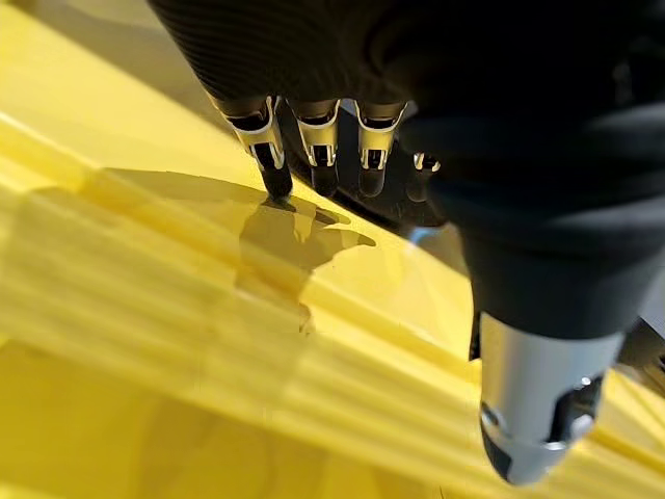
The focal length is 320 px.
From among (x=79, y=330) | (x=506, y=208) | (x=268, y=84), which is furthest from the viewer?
(x=79, y=330)

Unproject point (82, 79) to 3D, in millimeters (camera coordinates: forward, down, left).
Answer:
(144, -84, 114)

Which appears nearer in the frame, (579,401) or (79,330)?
(579,401)

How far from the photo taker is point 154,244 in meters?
0.12

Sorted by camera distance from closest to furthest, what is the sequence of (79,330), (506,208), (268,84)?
1. (506,208)
2. (268,84)
3. (79,330)

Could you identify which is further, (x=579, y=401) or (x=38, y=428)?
(x=38, y=428)

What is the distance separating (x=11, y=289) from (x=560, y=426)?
162mm

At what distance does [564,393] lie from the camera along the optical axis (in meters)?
0.07

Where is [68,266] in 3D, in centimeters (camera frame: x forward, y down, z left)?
(10.9, -0.1, 9.0)

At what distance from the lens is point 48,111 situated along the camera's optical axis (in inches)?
4.88

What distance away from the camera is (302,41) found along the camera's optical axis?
0.07 meters

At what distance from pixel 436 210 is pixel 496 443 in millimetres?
60

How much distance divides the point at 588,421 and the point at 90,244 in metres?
0.15

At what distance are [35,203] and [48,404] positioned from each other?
0.224 ft

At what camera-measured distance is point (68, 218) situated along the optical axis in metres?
0.11

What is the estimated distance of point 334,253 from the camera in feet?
0.51

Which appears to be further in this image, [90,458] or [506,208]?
[90,458]

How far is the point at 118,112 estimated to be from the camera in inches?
5.63

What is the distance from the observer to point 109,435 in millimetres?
116

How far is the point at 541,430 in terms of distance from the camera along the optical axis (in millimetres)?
71

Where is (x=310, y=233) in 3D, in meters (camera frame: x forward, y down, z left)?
(0.160, -0.017, 0.015)

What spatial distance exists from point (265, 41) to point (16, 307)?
0.12 metres

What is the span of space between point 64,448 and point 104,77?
157 millimetres
